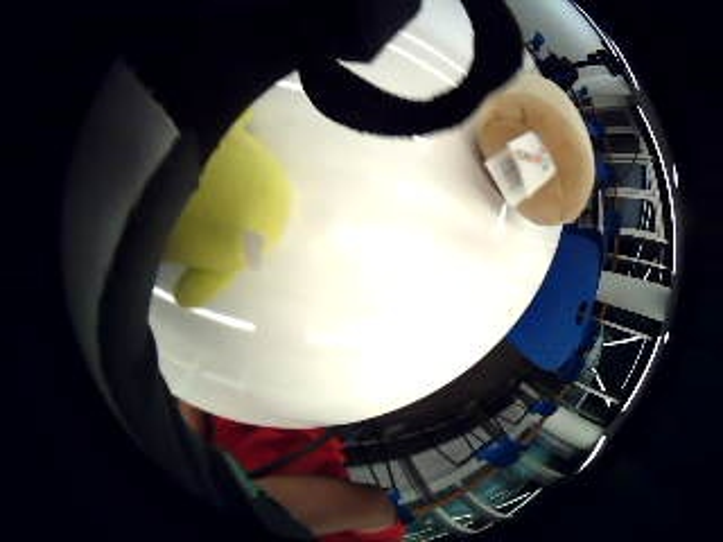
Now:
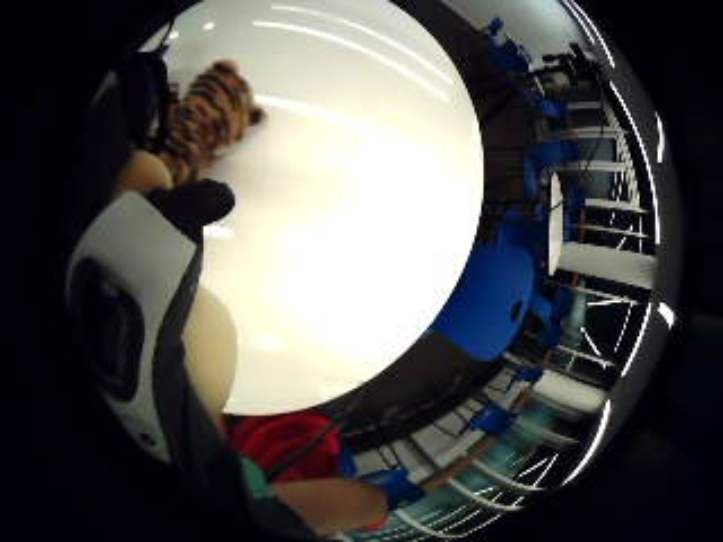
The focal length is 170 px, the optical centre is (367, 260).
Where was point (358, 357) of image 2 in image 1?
[473, 311]
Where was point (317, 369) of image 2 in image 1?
[407, 318]
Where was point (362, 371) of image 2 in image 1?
[466, 347]
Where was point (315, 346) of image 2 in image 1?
[425, 244]
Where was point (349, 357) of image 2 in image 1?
[464, 305]
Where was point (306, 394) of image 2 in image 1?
[355, 387]
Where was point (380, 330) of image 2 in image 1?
[508, 264]
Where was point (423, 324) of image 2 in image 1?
[533, 284]
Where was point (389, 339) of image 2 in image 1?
[510, 290]
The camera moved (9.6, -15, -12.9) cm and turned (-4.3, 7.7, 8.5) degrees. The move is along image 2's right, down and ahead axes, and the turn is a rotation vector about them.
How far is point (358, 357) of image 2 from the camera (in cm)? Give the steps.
In image 1: (473, 311)
Lens distortion: too large to triangulate
Estimated depth ~ 27.5 cm
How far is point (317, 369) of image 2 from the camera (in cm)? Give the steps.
In image 1: (407, 318)
Lens distortion: too large to triangulate
Estimated depth ~ 24.0 cm
